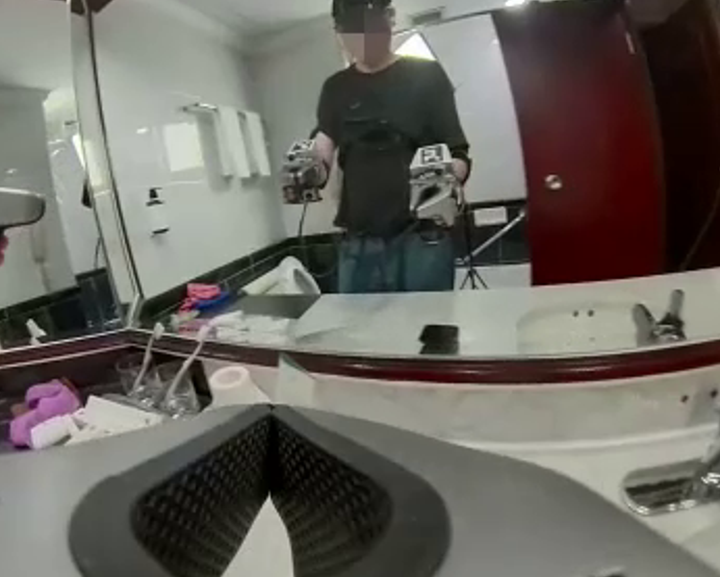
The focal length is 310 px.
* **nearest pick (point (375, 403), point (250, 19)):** point (375, 403)
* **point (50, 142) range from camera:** 1.17 m
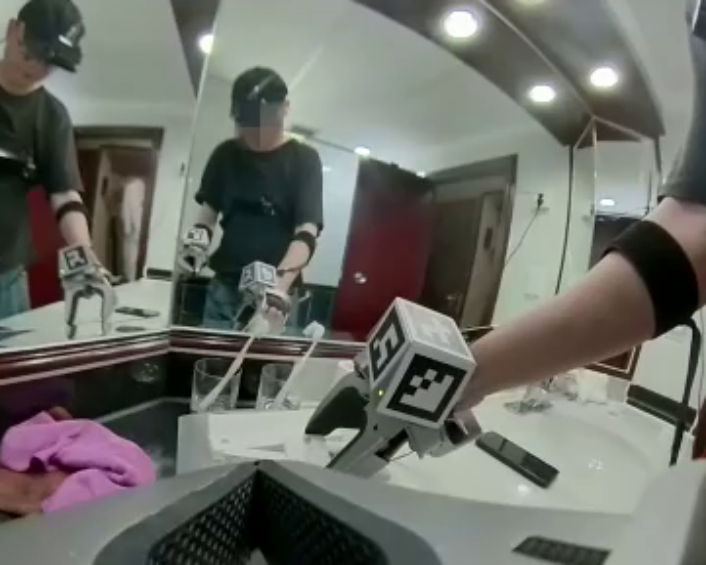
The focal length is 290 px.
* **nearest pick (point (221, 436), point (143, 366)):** point (221, 436)
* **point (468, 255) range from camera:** 2.22 m
